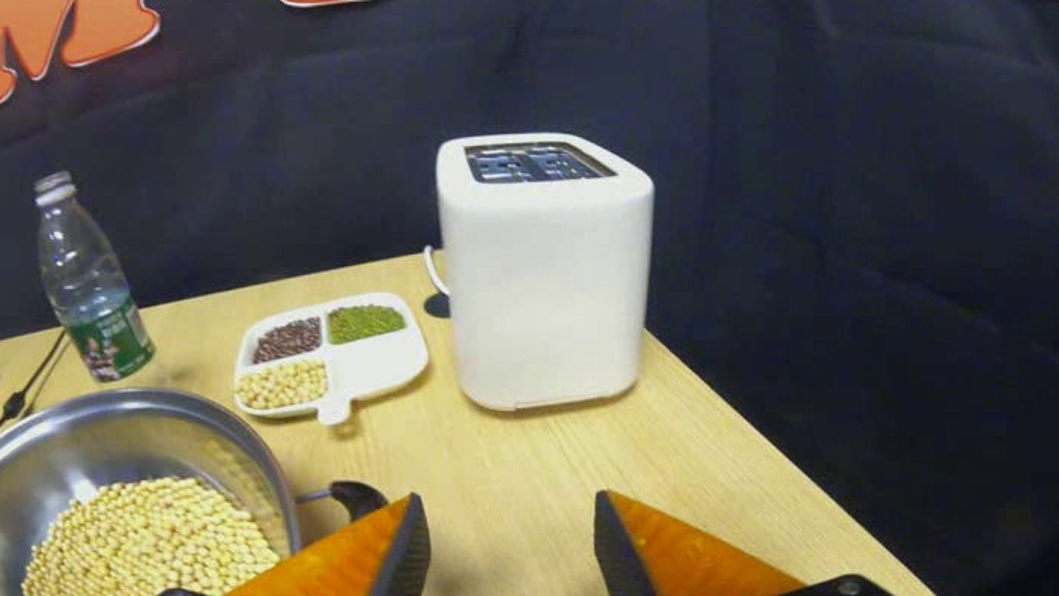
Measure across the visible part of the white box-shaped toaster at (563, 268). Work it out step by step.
True span: about 11.6 cm
Endpoints: (446, 277), (650, 263)
Span in pixels = sqrt((650 - 446)^2 + (277 - 263)^2) = 204 px
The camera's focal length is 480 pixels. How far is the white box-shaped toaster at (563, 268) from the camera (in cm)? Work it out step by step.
Distance from the camera = focal length * true span / span in pixels = 480 * 11.6 / 204 = 27.3 cm
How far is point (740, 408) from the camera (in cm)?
70.7
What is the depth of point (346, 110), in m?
0.571
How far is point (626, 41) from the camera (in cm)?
62.3
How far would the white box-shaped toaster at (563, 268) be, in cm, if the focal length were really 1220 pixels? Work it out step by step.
Distance from the camera = focal length * true span / span in pixels = 1220 * 11.6 / 204 = 69.4 cm
